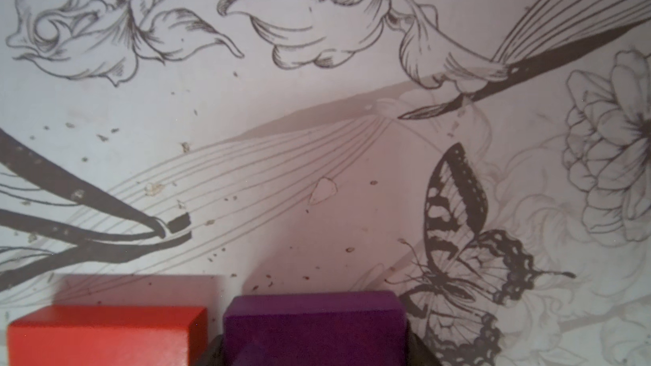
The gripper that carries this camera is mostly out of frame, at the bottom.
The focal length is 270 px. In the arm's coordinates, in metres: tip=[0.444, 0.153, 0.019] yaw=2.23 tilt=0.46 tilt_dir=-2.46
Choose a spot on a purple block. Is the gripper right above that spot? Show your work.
Purple block: at (307, 345)
Where the gripper would land: (317, 351)
Gap right in the picture ≈ -0.003 m
Gap up in the picture ≈ 0.007 m
Picture right, in the arm's axes = (cos(yaw), sin(yaw)) = (cos(2.23), sin(2.23)) = (-0.612, 0.790)
Picture up, in the arm's axes = (-sin(yaw), cos(yaw)) = (-0.790, -0.612)
Move = gap right · picture right + gap up · picture up = -0.003 · (-0.612, 0.790) + 0.007 · (-0.790, -0.612) = (-0.004, -0.007) m
Target = tip + move = (0.444, 0.153) + (-0.004, -0.007) = (0.440, 0.146) m
Length of the move = √((-0.004)² + (-0.007)²) = 0.008 m
Lined up (within 0.02 m)? 0.008 < 0.02, so yes
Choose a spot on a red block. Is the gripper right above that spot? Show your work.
Red block: at (95, 360)
Where the gripper would land: (317, 351)
Gap right in the picture ≈ -0.073 m
Gap up in the picture ≈ 0.001 m
Picture right, in the arm's axes = (cos(yaw), sin(yaw)) = (cos(2.23), sin(2.23)) = (-0.612, 0.790)
Picture up, in the arm's axes = (-sin(yaw), cos(yaw)) = (-0.790, -0.612)
Move = gap right · picture right + gap up · picture up = -0.073 · (-0.612, 0.790) + 0.001 · (-0.790, -0.612) = (0.044, -0.058) m
Target = tip + move = (0.444, 0.153) + (0.044, -0.058) = (0.488, 0.095) m
Length of the move = √(0.044² + (-0.058)²) = 0.073 m
Lined up (within 0.02 m)? 0.073 ≥ 0.02, so no
